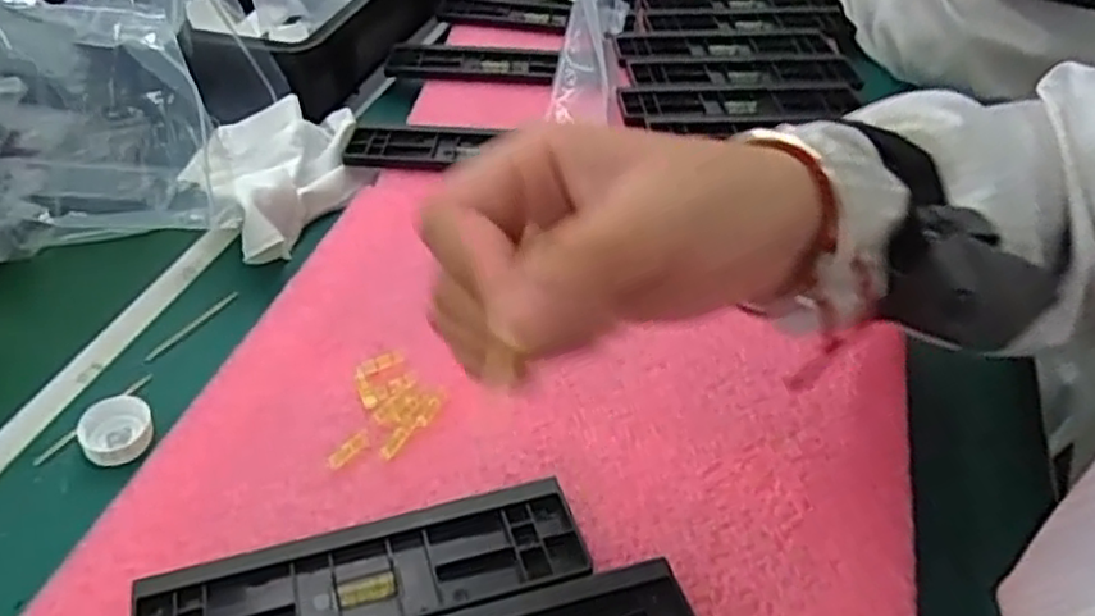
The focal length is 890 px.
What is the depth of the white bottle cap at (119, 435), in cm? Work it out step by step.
Endpoints: (74, 432), (154, 432)
True size ≈ 3.6 cm
Size in the image = 154 - 74 = 80 px
Distance from the camera = focal length × true size / size in the image = 890 × 3.6 / 80 = 40.0 cm
